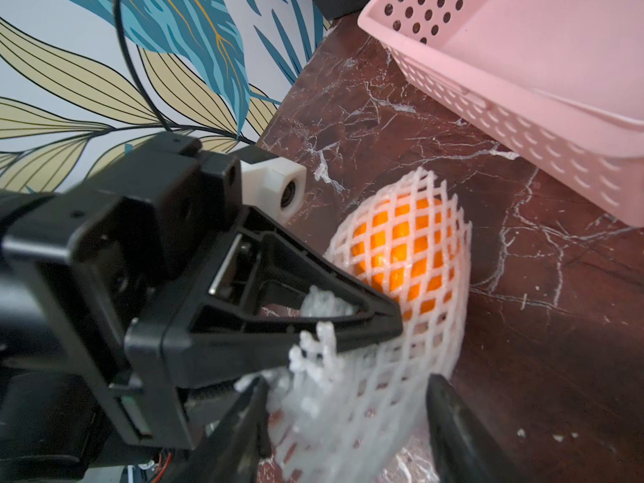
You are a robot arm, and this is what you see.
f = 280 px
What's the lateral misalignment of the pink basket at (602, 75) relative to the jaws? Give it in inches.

6.5 inches to the right

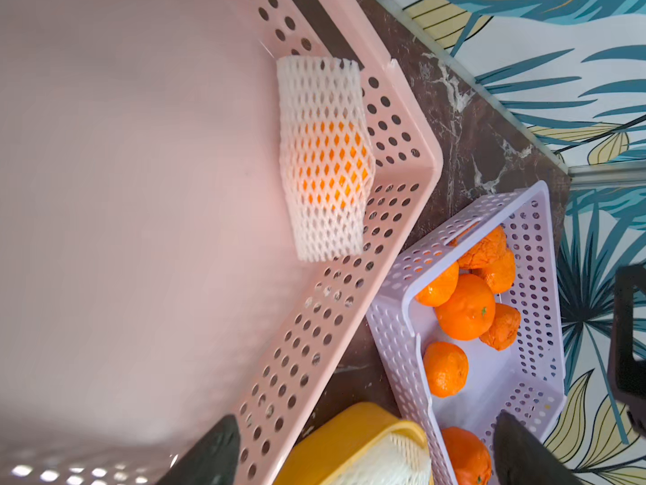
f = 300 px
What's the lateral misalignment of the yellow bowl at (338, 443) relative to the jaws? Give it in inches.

0.9 inches to the left

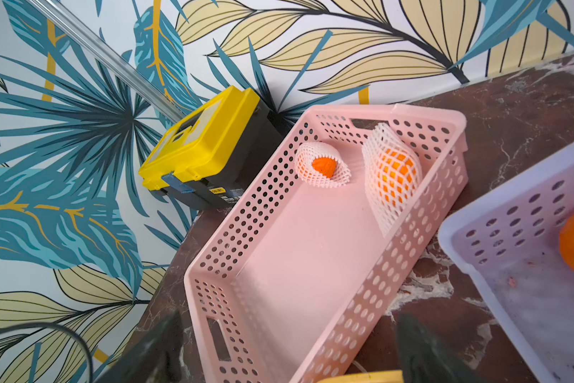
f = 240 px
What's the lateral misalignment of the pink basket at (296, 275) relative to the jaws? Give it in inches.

0.5 inches to the right

